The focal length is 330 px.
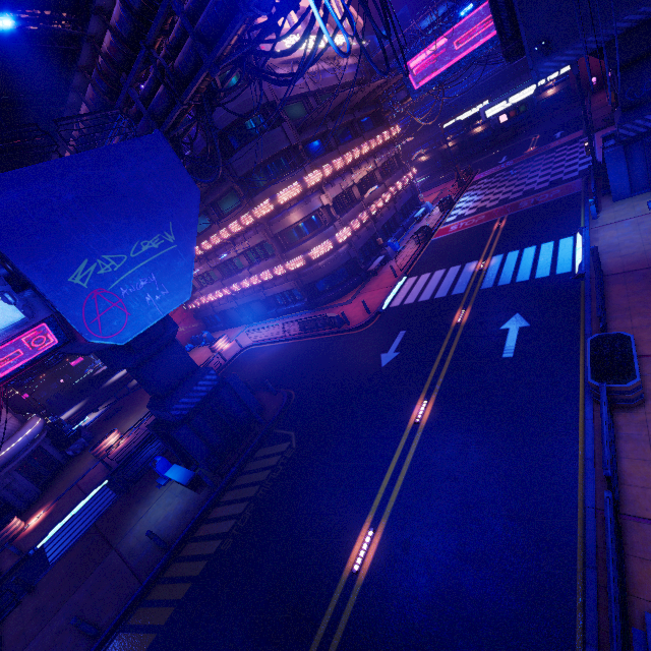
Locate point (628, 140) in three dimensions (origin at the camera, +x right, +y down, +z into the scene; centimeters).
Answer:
(1509, -921, 1623)

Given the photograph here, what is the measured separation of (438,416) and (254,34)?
82.8 feet

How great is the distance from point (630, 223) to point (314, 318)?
17438 mm

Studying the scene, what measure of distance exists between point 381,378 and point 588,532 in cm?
911

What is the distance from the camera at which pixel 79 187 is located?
442 inches

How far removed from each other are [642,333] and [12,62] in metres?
26.2

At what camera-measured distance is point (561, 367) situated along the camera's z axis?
422 inches

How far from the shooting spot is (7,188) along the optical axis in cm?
989

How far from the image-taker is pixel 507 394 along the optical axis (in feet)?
35.9

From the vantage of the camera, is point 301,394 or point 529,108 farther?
point 529,108

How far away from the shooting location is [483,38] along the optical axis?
3069 cm

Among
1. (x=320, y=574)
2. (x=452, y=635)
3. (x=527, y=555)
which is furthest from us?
(x=320, y=574)

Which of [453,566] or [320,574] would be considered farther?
[320,574]

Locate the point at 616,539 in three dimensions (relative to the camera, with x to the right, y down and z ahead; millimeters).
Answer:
(5459, 4011, 6098)

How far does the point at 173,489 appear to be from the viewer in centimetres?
1606

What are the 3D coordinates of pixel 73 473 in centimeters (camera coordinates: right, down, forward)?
(-1928, 1133, 2492)

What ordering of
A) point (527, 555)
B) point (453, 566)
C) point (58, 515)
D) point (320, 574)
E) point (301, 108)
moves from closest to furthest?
point (527, 555) < point (453, 566) < point (320, 574) < point (58, 515) < point (301, 108)

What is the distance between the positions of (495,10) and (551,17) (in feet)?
8.54

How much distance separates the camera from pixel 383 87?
99.8 feet

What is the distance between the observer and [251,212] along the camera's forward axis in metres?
24.6

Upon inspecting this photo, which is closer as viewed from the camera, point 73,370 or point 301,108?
point 301,108

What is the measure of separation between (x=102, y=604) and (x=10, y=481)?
18.4 meters

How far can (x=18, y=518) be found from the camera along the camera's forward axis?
2172 centimetres
